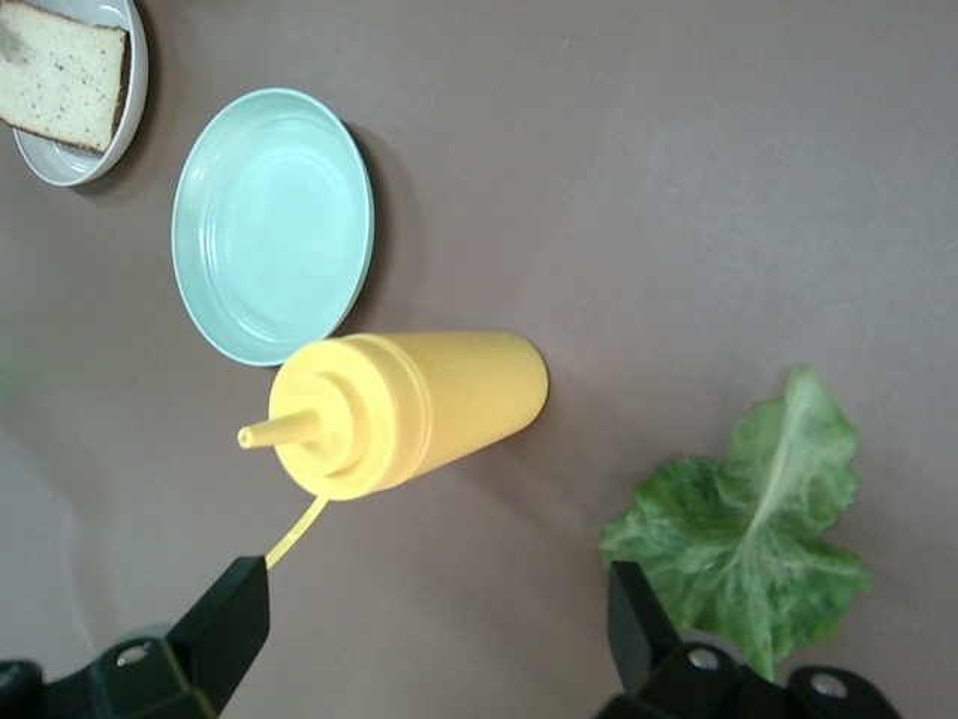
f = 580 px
### If every pixel's y is replaced by the image height minus y, which side of the yellow bottle near [370, 411] does the lettuce leaf land on, left or right?
right

### In the camera view, which side of the lettuce leaf, left or right, faces toward the gripper?
left

